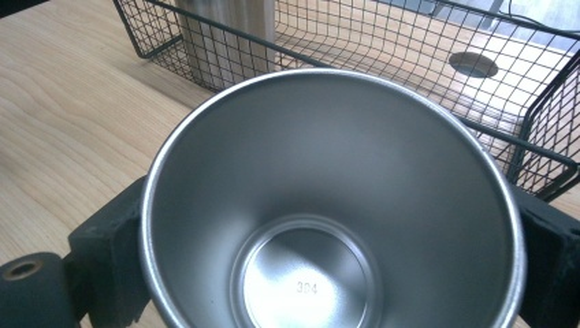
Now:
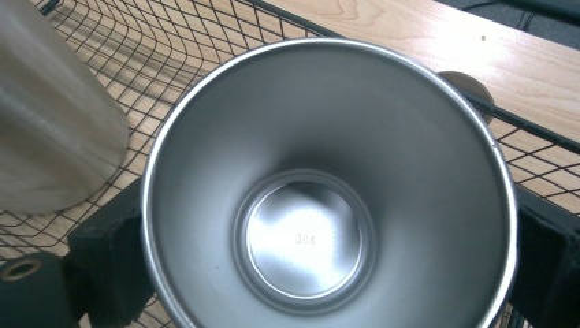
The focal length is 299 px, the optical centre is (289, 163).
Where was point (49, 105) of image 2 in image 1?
[267, 17]
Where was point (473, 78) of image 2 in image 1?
[482, 56]
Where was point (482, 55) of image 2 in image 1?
[487, 47]
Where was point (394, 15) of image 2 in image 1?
[429, 27]
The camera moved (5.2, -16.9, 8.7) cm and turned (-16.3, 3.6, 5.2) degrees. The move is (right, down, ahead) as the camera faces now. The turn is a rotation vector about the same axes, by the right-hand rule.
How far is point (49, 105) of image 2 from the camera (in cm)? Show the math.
Same point in image 1: (267, 17)
Lens distortion: small
Without the rotation = (267, 17) rotated by (16.3, -3.6, -5.2) degrees = (220, -107)
Disparity in y = -107 - 105 = -212 px
Pixels from centre = -107 - 163 = -270 px
Depth = (focal length * move down - pixels from centre * move ahead) / disparity = (299 * (-16.9) - (-270) * 8.7) / (-212) = (-5053.1 - (-2349)) / (-212) = -2704.1 / (-212) = 12.8 cm
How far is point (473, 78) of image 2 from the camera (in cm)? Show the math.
Same point in image 1: (482, 56)
Lens distortion: small
Without the rotation = (482, 56) rotated by (16.3, -3.6, -5.2) degrees = (470, -67)
Disparity in y = -67 - 78 = -145 px
Pixels from centre = -67 - 163 = -230 px
Depth = (focal length * move down - pixels from centre * move ahead) / disparity = (299 * (-16.9) - (-230) * 8.7) / (-145) = (-5053.1 - (-2001)) / (-145) = -3052.1 / (-145) = 21.0 cm
